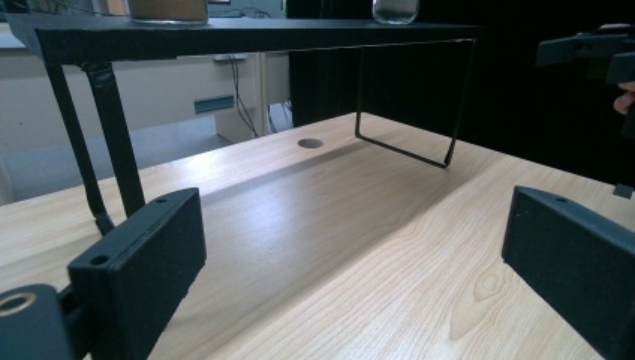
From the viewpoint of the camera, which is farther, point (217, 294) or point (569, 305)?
point (217, 294)

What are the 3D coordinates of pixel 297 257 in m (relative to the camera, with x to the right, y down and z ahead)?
(-0.026, 0.099, 0.421)

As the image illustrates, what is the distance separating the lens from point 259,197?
22.01 inches

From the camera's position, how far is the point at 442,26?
1.595 ft

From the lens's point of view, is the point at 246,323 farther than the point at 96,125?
No

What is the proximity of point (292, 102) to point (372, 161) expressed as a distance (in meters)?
1.45

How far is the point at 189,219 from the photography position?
8.6 centimetres

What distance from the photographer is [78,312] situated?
56 mm

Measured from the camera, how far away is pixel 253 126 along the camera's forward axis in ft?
7.06

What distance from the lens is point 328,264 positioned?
1.346ft

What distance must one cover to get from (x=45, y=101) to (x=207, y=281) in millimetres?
1454

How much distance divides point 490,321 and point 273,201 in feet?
1.14

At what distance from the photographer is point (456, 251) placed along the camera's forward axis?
43.8 cm

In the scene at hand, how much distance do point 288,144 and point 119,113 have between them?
0.59 m

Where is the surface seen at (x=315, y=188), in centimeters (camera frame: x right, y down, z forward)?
(-0.4, 1.5, 59.5)

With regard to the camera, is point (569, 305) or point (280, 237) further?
point (280, 237)

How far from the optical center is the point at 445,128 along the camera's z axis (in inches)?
50.30

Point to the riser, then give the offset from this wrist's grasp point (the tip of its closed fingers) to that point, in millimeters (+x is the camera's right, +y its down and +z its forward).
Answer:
(225, 35), offset (-77, -114, 125)
